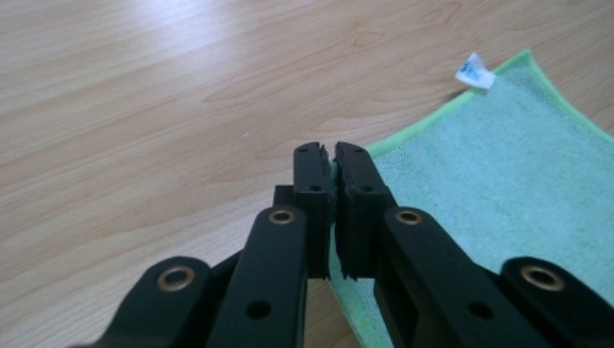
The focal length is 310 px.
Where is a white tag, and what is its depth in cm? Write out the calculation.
Location: (474, 76)
Opposite edges: (464, 63), (488, 87)
Apparent size = √((488 − 464)² + (87 − 63)²) = 34 px
True size ≈ 2.7 cm
Distance from the camera = focal length × true size ÷ apparent size = 310 × 2.7 ÷ 34 = 24.6 cm
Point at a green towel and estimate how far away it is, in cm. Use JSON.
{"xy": [500, 164], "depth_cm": 20.4}
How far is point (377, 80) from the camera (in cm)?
22.9
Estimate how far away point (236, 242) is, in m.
0.162
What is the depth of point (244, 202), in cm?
17.3
